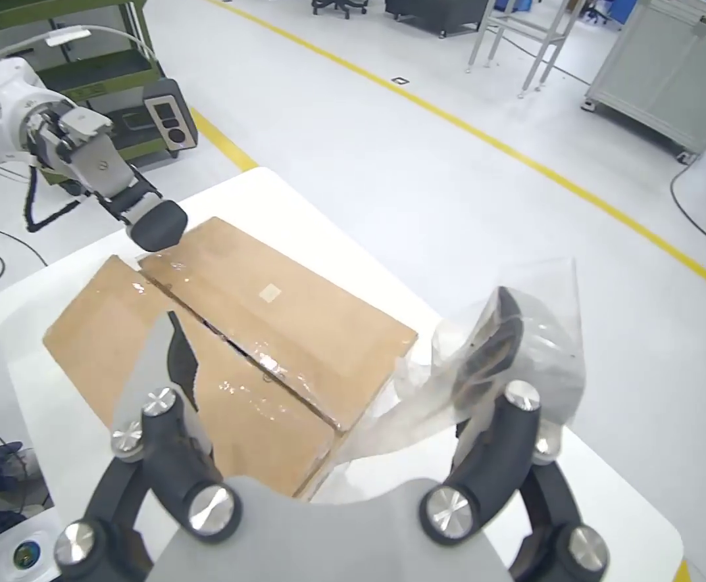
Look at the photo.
* **depth of the point at (606, 348):** 1.30 m
* **Euclidean the point at (252, 206)–the point at (426, 162):** 1.54 m
* **the point at (161, 494) depth estimate:** 0.06 m
* **depth of the point at (514, 191):** 1.83 m
* **Euclidean the point at (161, 494)–the point at (496, 264):** 1.61 m
* **camera-to-point at (204, 525) distance:** 0.05 m
